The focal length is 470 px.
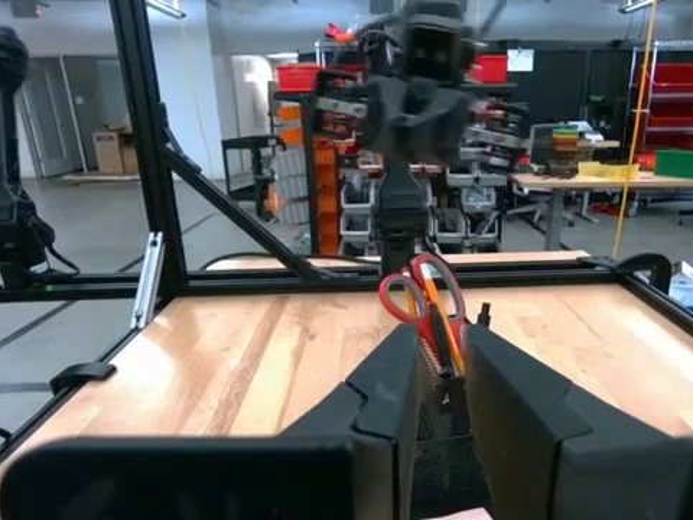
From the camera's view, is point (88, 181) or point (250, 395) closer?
point (250, 395)

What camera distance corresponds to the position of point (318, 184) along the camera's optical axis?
2.684 metres

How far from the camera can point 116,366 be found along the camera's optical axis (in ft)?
1.878

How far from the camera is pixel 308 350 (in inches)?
22.77

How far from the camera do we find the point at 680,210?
158.39 inches

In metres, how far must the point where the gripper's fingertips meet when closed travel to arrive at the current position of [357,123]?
0.317

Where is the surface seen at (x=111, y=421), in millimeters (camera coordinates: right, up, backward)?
(-224, -155, -471)

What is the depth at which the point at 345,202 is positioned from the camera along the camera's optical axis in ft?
7.979

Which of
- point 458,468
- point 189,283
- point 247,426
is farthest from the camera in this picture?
point 189,283

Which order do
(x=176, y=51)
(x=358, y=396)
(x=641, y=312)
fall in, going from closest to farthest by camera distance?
(x=358, y=396)
(x=641, y=312)
(x=176, y=51)

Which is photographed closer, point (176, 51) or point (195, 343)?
point (195, 343)

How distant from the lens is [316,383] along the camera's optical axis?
1.663ft

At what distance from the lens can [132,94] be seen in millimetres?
685

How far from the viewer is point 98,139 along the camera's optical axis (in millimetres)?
5482

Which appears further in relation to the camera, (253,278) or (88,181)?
(88,181)

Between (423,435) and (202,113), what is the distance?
16.957 ft

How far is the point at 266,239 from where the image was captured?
740 mm

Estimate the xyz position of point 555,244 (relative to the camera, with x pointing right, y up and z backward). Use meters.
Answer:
(1.170, 0.085, -2.514)

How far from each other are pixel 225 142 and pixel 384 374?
503.0 centimetres

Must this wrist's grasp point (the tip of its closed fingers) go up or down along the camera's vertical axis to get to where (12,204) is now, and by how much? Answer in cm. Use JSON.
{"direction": "up", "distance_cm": 10.5}

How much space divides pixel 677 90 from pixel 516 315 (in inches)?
160.50

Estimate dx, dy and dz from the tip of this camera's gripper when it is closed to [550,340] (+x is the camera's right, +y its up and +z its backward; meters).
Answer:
(0.233, -0.081, -0.452)

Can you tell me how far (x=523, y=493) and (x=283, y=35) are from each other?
5379mm

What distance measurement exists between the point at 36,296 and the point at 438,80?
0.746 metres

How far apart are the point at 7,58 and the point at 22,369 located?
1995 millimetres

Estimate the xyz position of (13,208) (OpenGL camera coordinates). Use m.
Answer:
(-0.515, 0.080, -0.778)

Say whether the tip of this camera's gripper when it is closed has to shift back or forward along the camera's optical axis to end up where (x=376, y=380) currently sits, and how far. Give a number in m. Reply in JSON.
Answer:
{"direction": "back", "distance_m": 0.032}
